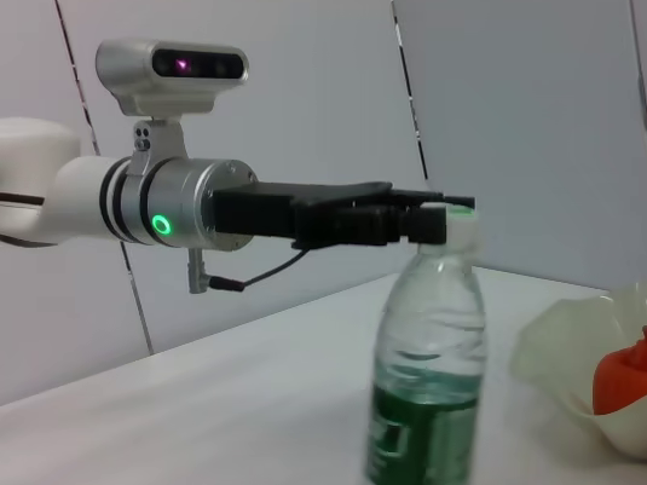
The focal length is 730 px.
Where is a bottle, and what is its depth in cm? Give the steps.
Location: (431, 341)
Edge pixels: (376, 352), (484, 362)
Size in pixels = sqrt((484 - 376)^2 + (362 - 352)^2) = 108 px
Real size: about 5.4 cm
Depth = focal length * real size / size in pixels = 730 * 5.4 / 108 = 36.5 cm
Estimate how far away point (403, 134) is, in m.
0.993
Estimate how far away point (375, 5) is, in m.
0.949
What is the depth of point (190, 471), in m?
0.547
